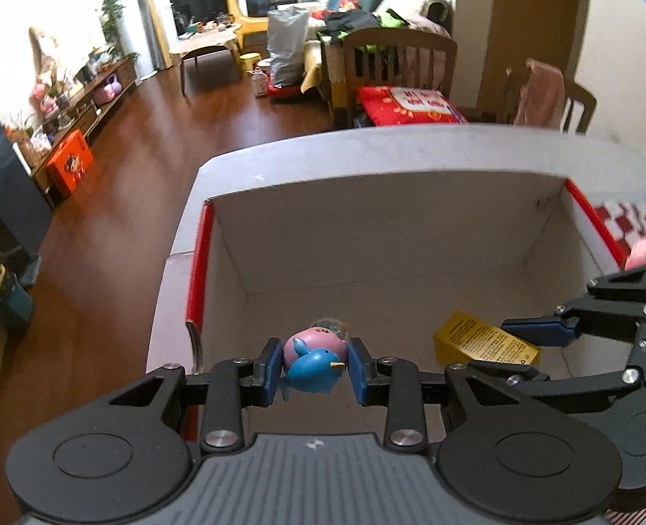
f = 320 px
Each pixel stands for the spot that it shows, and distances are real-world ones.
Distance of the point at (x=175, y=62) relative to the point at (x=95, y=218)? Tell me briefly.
Looks like 1.95 metres.

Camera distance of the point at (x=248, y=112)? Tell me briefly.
That's 2.12 metres.

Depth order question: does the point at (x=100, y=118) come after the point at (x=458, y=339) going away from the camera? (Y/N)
Y

